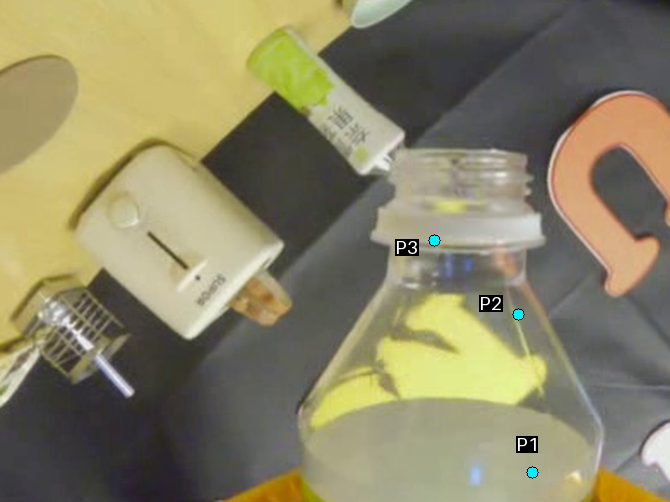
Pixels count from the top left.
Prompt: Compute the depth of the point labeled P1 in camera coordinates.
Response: about 9.1 cm

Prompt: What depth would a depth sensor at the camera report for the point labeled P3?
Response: about 10.4 cm

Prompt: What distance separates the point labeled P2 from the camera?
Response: about 10.3 cm

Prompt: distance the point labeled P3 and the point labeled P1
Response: about 5.4 cm

